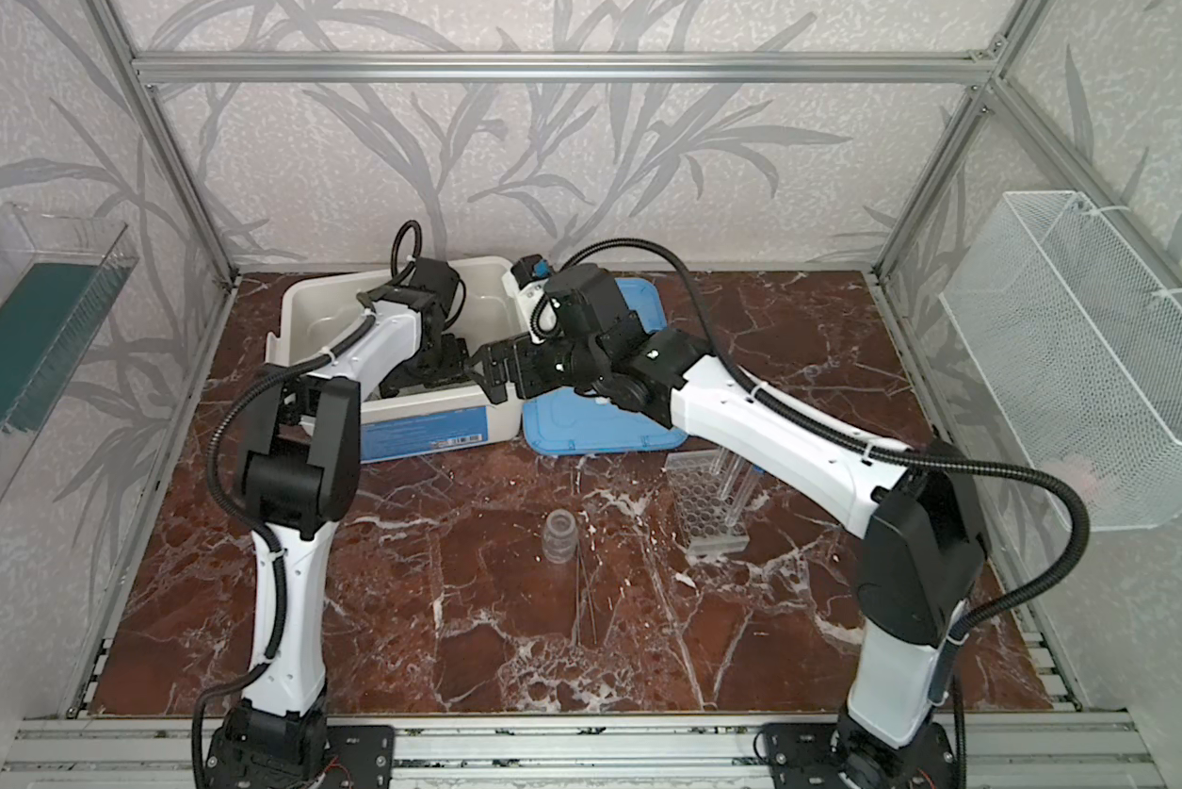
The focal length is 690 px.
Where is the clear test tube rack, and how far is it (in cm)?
(713, 492), 93.8 cm
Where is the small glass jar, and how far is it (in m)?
(559, 537), 0.848 m
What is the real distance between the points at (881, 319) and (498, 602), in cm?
79.5
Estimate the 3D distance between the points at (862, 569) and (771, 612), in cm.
40.7
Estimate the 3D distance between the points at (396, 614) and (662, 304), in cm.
63.7
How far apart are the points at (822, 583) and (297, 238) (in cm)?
98.8
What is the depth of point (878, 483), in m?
0.49
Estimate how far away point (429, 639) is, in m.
0.84
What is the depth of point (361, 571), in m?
0.89
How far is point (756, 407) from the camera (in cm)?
55.5
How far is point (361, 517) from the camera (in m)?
0.94
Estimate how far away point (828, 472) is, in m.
0.51
